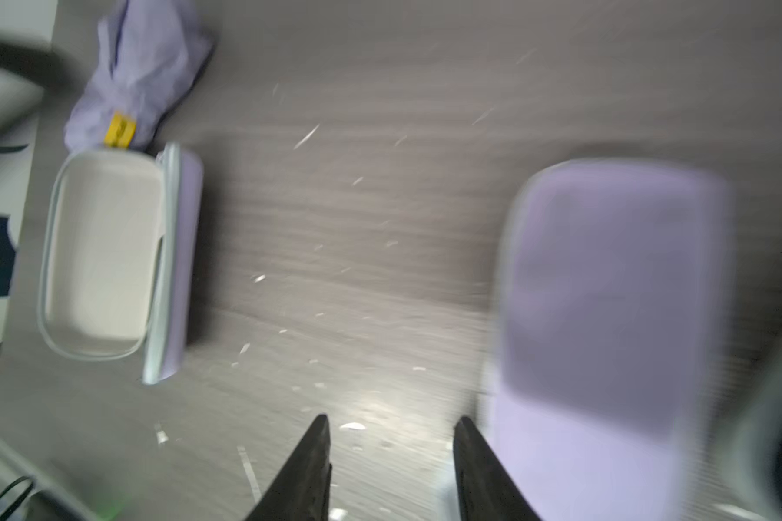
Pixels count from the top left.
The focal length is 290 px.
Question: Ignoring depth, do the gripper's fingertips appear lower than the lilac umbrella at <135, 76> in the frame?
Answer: Yes.

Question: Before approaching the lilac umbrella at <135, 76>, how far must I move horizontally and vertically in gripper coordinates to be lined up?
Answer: Move 22.8 centimeters left and 11.0 centimeters up.

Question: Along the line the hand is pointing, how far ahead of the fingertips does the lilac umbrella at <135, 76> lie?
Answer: 22.1 centimeters forward.

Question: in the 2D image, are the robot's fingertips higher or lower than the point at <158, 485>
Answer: The robot's fingertips are higher in the 2D image.

